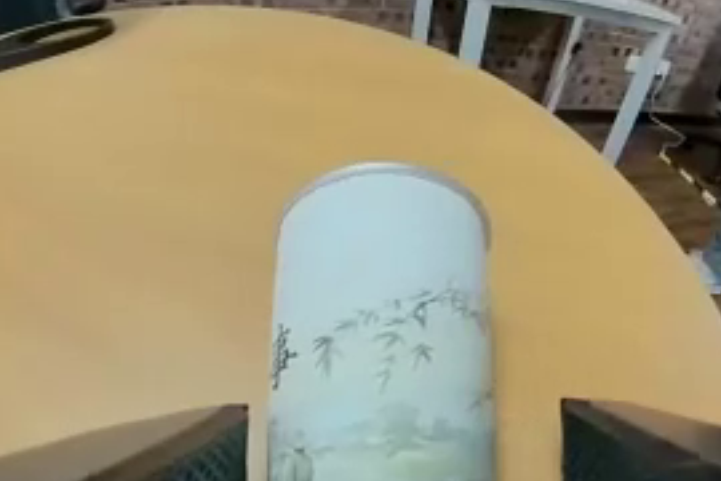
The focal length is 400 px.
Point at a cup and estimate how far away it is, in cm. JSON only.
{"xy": [380, 348], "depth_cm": 8.9}
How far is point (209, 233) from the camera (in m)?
0.19
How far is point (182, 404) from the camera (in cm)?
12.2
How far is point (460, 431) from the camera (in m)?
0.08
